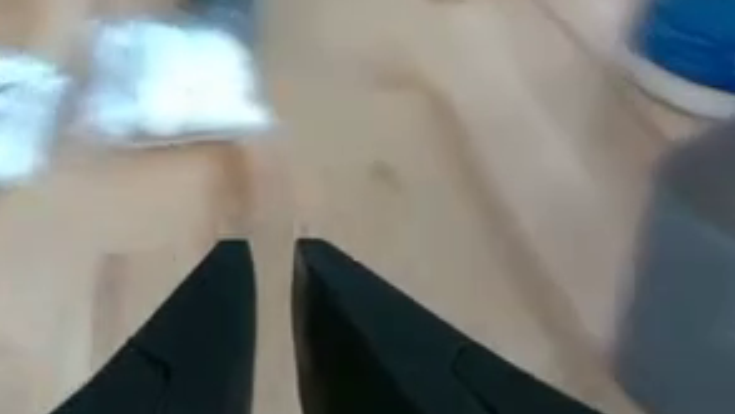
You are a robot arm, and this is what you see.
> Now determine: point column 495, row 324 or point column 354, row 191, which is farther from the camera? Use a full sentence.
Looking at point column 495, row 324 and point column 354, row 191, the one further back is point column 354, row 191.
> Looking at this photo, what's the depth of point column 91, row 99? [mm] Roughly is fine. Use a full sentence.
Looking through the camera, point column 91, row 99 is about 399 millimeters away.
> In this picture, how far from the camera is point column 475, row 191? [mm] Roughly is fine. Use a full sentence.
The z-distance from the camera to point column 475, row 191 is 381 millimeters.
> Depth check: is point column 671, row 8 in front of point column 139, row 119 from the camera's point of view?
No
